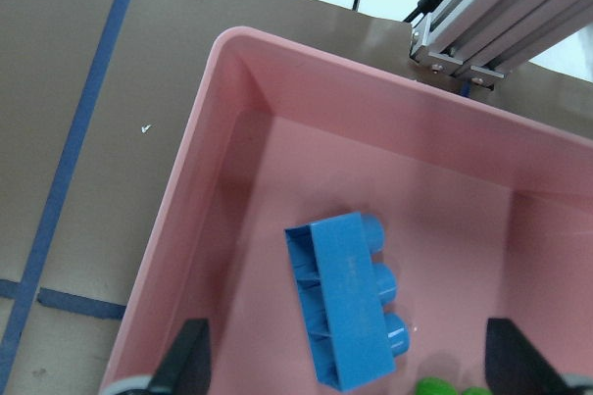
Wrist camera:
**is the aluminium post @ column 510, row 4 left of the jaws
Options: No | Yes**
No

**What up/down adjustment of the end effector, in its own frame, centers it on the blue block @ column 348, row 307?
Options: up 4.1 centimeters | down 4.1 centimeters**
down 4.1 centimeters

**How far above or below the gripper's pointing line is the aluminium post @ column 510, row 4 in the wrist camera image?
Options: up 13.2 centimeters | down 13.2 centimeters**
up 13.2 centimeters

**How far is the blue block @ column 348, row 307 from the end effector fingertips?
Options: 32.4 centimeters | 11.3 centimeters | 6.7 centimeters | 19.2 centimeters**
11.3 centimeters

